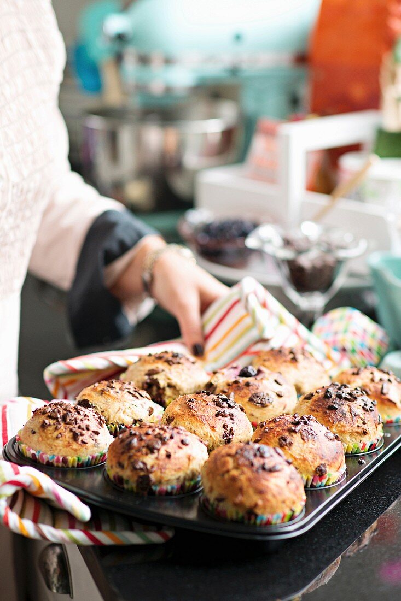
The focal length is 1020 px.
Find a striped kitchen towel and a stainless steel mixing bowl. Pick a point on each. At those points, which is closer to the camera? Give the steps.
Striped kitchen towel: at (221, 340), depth ≈ 101.9 cm
Stainless steel mixing bowl: at (159, 149), depth ≈ 169.5 cm
Compare the depths: 101.9 < 169.5
Closer: striped kitchen towel
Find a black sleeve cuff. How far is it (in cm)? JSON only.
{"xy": [90, 284], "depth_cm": 119.5}
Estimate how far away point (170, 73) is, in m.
1.635
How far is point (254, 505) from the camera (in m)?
0.763
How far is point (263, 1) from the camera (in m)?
1.612
